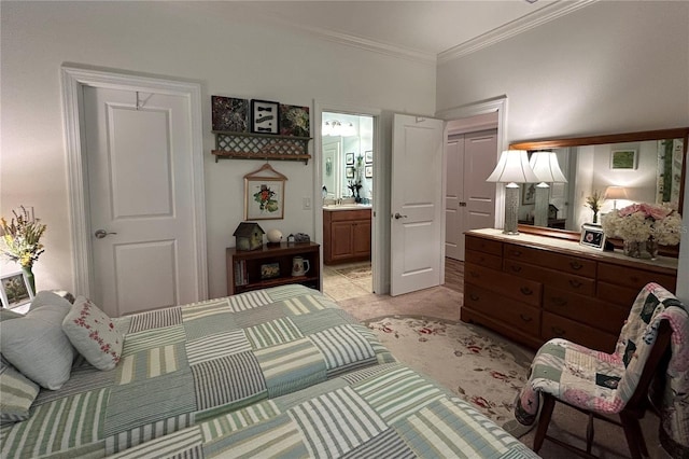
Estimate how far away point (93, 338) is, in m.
1.35
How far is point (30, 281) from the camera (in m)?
2.28
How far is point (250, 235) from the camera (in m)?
3.12
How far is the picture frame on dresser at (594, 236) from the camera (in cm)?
256.8
